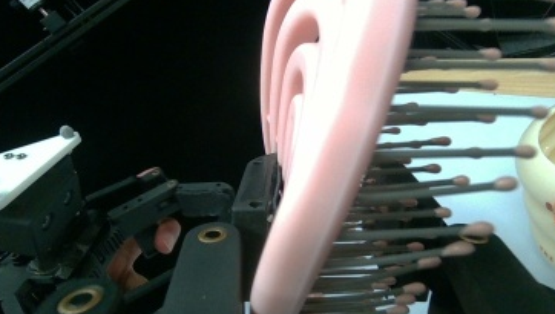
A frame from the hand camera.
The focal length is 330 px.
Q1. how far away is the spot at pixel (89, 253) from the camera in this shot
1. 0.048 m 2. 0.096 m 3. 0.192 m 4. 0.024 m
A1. 3

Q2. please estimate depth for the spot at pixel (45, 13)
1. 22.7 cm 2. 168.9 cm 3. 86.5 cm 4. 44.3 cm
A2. 3

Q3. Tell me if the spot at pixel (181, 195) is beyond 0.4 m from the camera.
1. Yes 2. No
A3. 2

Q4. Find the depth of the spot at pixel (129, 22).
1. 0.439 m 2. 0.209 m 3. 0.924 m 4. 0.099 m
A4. 3

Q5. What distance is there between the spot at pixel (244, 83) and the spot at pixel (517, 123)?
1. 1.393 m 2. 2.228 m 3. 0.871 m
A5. 3

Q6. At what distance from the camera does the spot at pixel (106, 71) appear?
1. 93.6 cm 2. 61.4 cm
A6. 1

